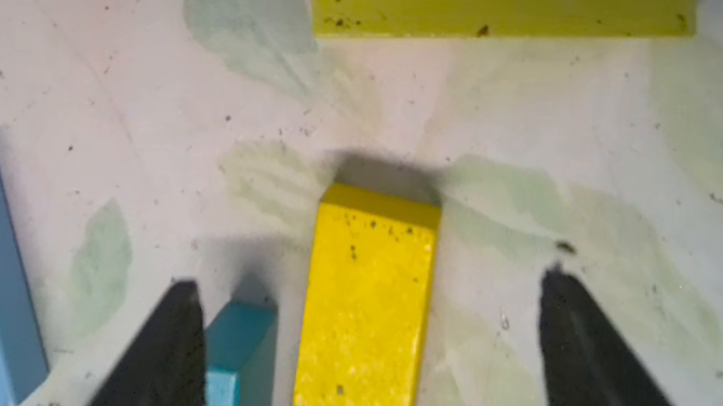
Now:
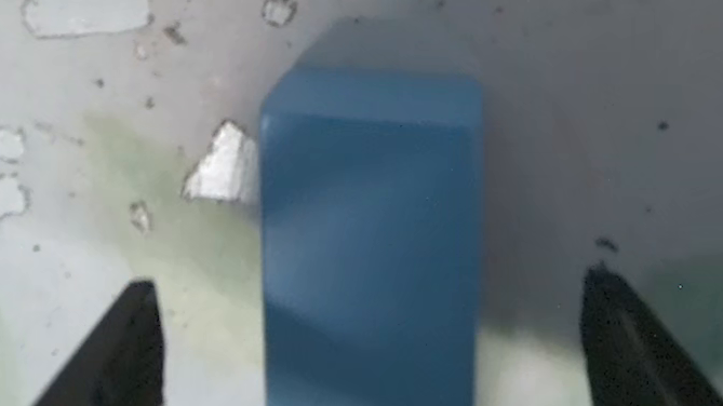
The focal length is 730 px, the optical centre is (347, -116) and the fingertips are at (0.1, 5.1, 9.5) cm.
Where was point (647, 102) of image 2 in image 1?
[61, 139]
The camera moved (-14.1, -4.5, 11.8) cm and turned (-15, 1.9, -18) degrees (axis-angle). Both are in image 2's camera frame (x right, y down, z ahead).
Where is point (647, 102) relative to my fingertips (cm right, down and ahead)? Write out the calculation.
Match in image 1: (61, 139)
Lens distortion: small
With the camera's turn undone = (61, 139) rotated by (15, -1.9, 18) degrees = (10, -157)
Disparity in x = 10 - 647 = -637 px
Pixels from centre = 10 - 347 = -337 px
Depth = (focal length * move right - pixels from centre * move ahead) / disparity = (730 * (-14.1) - (-337) * 11.8) / (-637) = (-10293 - (-3976.6)) / (-637) = -6316.4 / (-637) = 9.9 cm
Right of the camera: about 4.1 cm
Down from the camera: about 2.7 cm
From the fingertips = (right, down, depth) - fingertips = (4.1, 2.7, 9.9) - (0.1, 5.1, 9.5) = (4.0, -2.4, 0.4) cm
Would closing now pinch that exact spot? no
